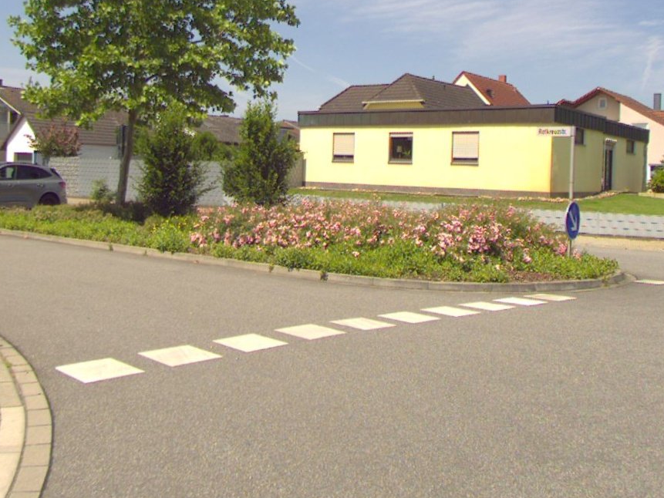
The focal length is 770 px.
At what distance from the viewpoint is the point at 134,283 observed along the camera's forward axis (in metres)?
9.77

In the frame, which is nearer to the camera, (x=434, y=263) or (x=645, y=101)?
(x=434, y=263)

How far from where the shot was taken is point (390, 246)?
1181 cm

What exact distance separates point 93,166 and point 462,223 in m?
28.3

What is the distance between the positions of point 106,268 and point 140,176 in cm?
616

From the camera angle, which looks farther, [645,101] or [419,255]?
[645,101]

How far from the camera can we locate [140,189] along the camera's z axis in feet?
55.2

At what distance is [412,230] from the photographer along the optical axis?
40.3 feet

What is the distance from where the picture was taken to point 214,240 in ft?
45.7

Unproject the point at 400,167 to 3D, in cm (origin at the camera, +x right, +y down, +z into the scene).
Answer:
(293, -344, 3359)

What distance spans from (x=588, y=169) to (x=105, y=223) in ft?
76.5

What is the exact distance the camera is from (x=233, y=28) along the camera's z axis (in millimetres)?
17590

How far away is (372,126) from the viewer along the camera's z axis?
34245 millimetres

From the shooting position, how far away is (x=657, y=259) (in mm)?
16769

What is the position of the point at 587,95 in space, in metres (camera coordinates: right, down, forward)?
(22.54, -13.28, 69.98)

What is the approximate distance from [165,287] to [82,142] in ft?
109

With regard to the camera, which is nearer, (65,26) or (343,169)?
(65,26)

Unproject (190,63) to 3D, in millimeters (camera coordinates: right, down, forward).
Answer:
(-3361, -4248, 17729)

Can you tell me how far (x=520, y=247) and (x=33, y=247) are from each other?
854cm

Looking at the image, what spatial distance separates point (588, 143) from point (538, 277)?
23.3m

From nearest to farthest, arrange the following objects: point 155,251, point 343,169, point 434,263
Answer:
1. point 434,263
2. point 155,251
3. point 343,169

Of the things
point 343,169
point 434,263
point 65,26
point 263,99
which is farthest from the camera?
point 343,169

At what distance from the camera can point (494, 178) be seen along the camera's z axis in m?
31.3
